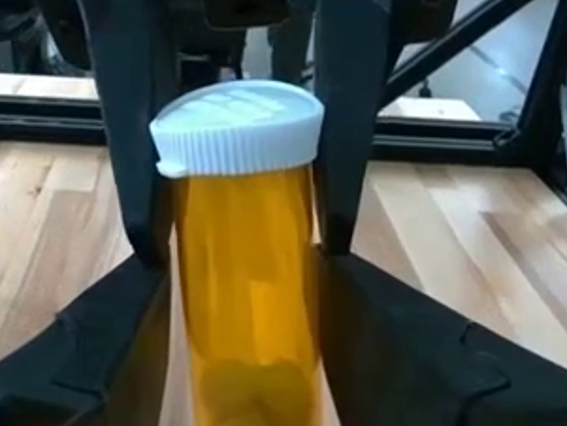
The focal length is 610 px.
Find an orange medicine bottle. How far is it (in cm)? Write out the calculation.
Position in the image: (245, 315)
Edge pixels: (180, 286), (316, 286)
Apparent size = 316 − 180 = 136 px
Actual size ≈ 2.2 cm
Depth = focal length × actual size / apparent size = 610 × 2.2 / 136 = 9.9 cm
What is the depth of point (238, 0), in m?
0.15
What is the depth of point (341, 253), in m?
0.10
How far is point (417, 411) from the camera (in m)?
0.07
